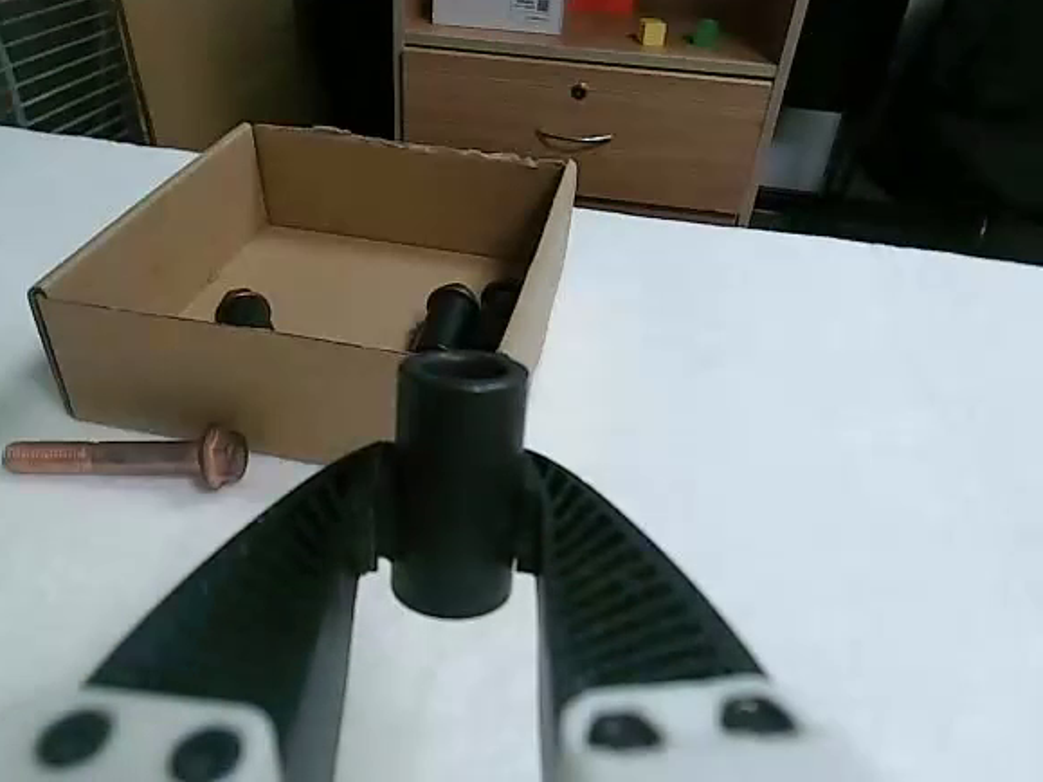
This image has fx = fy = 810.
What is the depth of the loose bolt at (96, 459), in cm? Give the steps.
Actual span: about 7.4 cm
Opposite edges: (2, 459), (247, 459)
Span in pixels = 247 - 2 = 245 px
Depth = focal length * actual span / span in pixels = 810 * 7.4 / 245 = 24.5 cm
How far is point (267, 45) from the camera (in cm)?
141.8
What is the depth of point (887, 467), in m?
0.28
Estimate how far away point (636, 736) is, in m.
0.07
